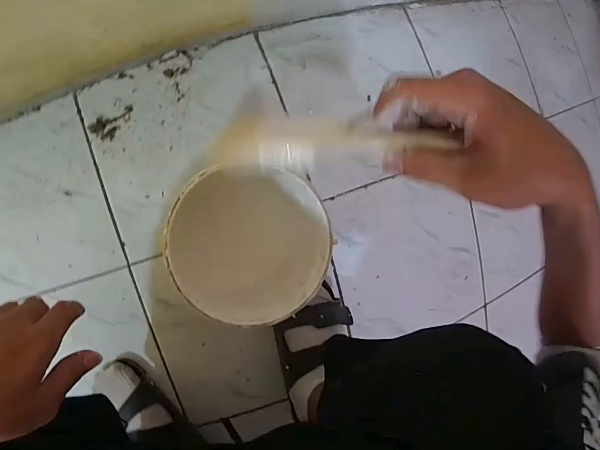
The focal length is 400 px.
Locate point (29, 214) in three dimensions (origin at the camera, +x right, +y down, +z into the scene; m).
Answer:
(-0.404, -0.016, 0.505)

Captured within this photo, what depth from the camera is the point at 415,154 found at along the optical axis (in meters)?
0.24

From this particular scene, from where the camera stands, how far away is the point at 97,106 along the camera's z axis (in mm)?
531

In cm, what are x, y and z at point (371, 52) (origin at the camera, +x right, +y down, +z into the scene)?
(14.1, -29.5, 65.3)

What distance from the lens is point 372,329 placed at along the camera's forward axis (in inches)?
26.08

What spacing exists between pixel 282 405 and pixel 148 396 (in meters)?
0.22

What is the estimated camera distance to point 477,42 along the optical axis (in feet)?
2.41

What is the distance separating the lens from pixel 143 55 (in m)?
0.52

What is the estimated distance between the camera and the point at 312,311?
1.929ft

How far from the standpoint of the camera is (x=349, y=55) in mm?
640

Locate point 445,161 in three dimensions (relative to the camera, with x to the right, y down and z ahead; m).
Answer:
(0.091, -0.037, 0.231)

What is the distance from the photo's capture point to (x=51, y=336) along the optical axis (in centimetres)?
22.1

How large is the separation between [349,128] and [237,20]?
38.6 cm

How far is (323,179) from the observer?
2.089ft
